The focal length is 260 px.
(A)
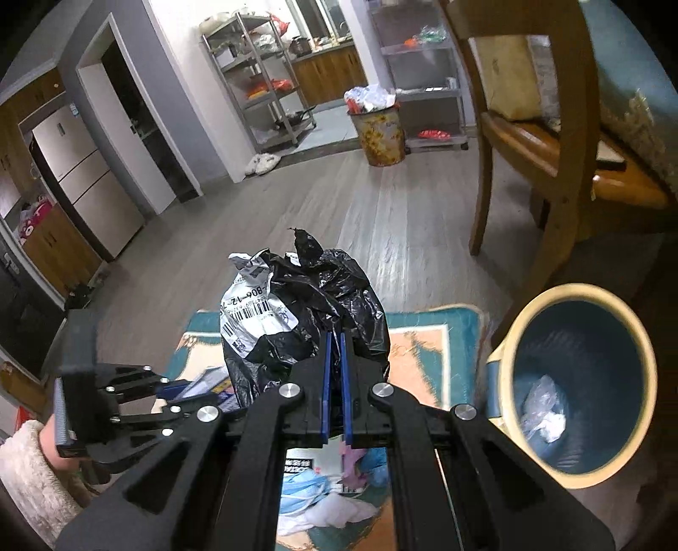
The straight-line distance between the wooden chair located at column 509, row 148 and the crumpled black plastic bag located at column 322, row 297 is 36.8 cm.
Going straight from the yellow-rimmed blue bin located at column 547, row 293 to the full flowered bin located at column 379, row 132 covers 102.8 cm.
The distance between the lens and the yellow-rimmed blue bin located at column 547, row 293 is 25.4 cm.
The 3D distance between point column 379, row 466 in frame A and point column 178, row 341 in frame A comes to 86.8 cm.
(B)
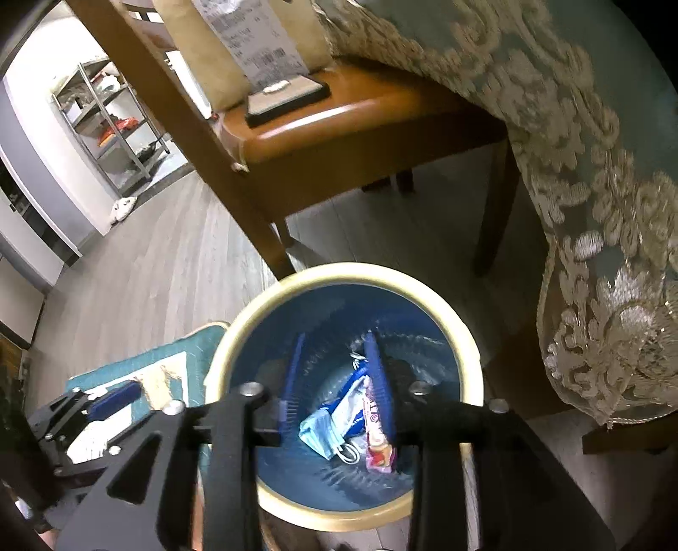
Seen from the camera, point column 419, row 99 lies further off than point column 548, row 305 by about 2.3 cm.
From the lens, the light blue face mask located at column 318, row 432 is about 33.7 cm away.
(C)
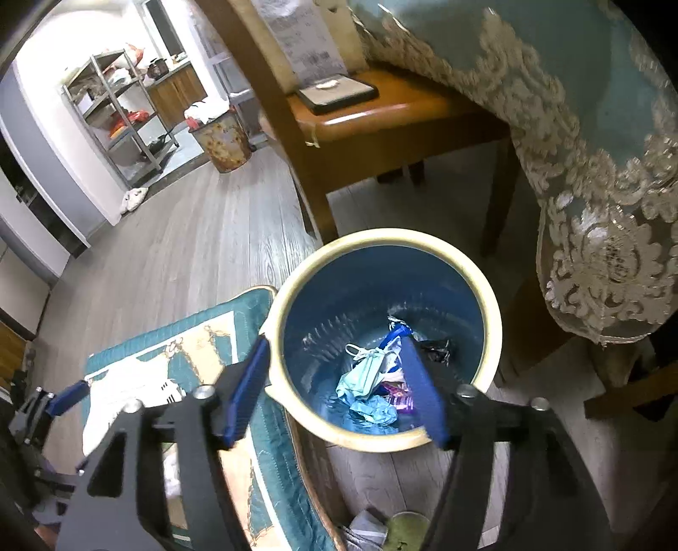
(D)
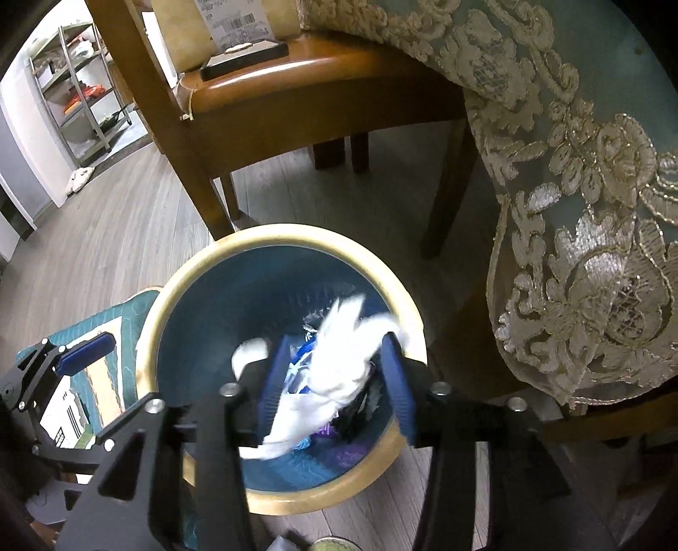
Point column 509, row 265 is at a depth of 13.9 cm.
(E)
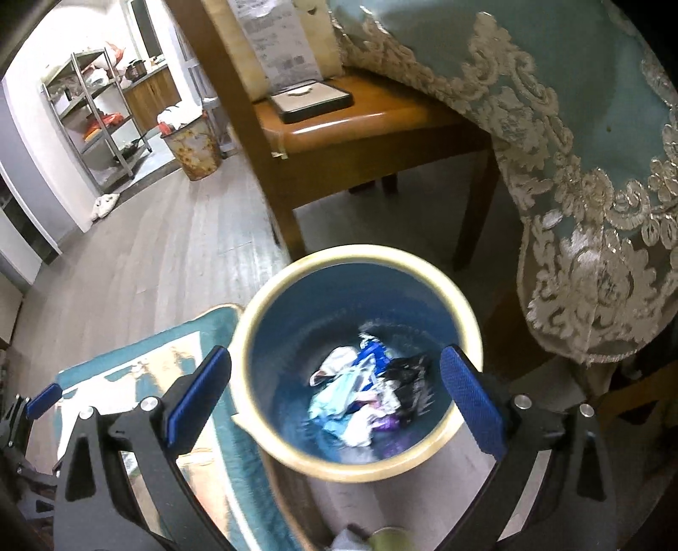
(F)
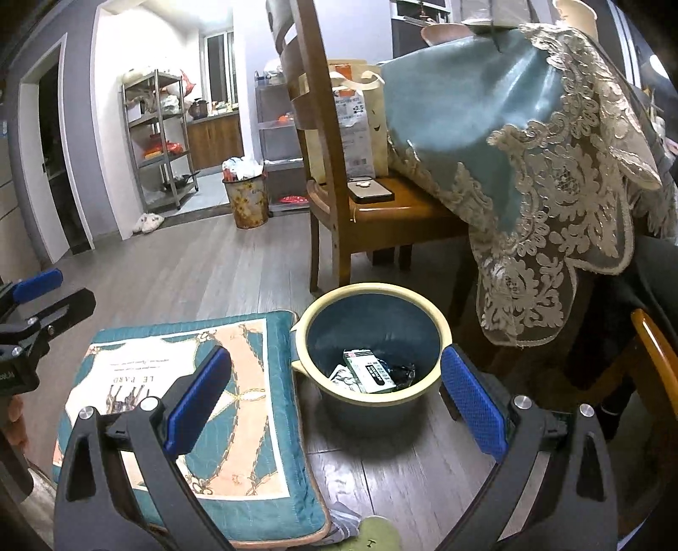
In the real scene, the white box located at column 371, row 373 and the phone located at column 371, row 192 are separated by 37.3 cm, point to point.
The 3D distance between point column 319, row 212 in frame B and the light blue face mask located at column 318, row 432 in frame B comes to 58.7 cm.
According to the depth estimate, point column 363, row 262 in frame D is 22.9 cm from the camera.
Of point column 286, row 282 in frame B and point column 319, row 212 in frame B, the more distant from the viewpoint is point column 319, row 212 in frame B.
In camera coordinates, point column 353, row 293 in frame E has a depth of 36.8 cm.
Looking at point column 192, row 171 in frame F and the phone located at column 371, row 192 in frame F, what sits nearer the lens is the phone located at column 371, row 192 in frame F.
